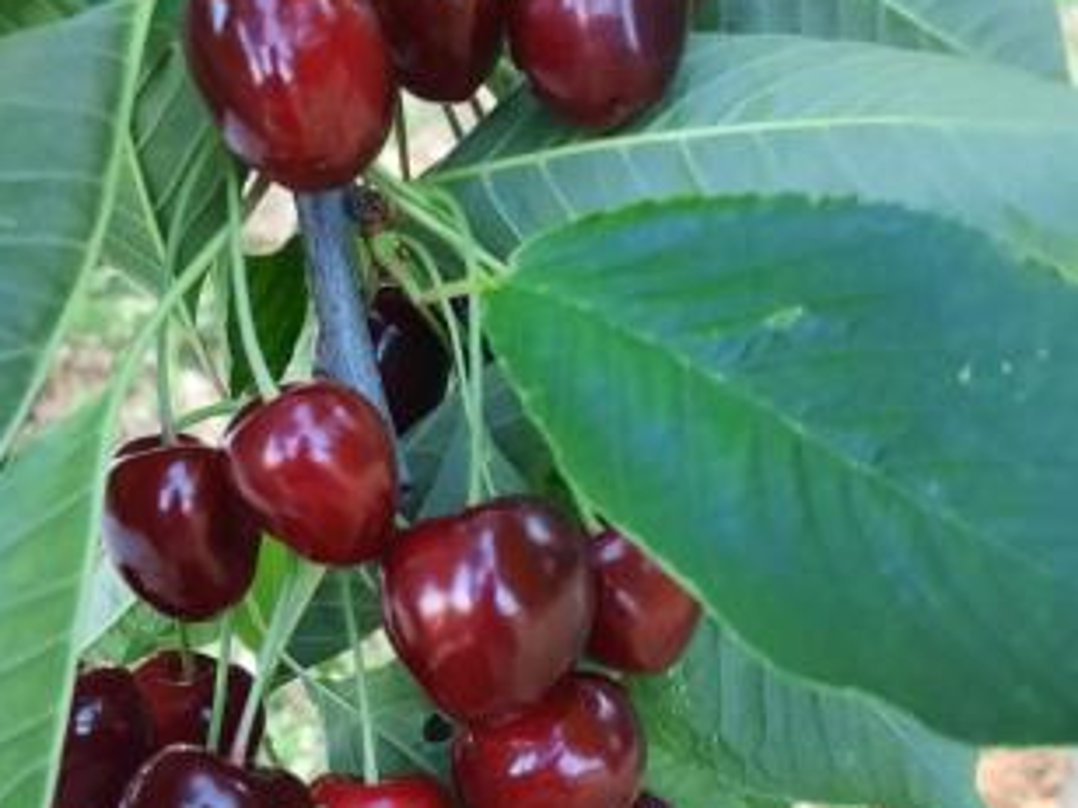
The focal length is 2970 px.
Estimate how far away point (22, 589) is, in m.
0.304
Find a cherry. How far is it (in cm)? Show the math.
Location: (488, 606)
Endpoints: (435, 701), (544, 505)
Apparent span = √((544 - 435)² + (701 - 505)²) = 224 px
Physical span ≈ 2.6 cm
Distance from the camera = focal length × physical span / apparent span = 2970 × 2.6 / 224 = 34.5 cm
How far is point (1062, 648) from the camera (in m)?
0.287
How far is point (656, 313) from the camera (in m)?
0.314
